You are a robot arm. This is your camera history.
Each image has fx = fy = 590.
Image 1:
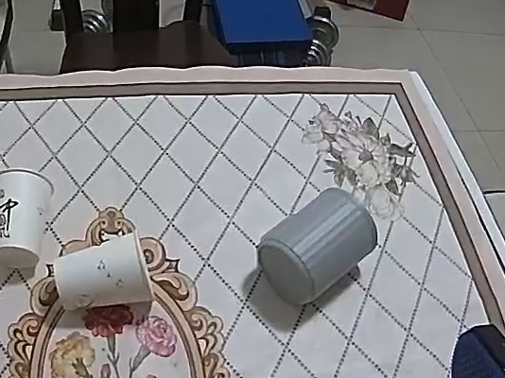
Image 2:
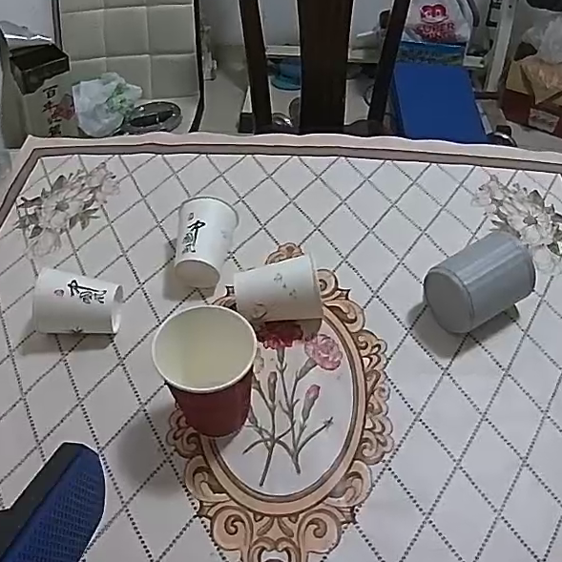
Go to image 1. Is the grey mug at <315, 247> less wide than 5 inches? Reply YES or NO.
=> YES
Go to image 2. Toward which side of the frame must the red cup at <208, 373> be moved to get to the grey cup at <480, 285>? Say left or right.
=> right
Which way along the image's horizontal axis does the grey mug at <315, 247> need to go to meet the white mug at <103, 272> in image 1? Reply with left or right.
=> left
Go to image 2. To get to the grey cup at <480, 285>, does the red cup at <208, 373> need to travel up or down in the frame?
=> up
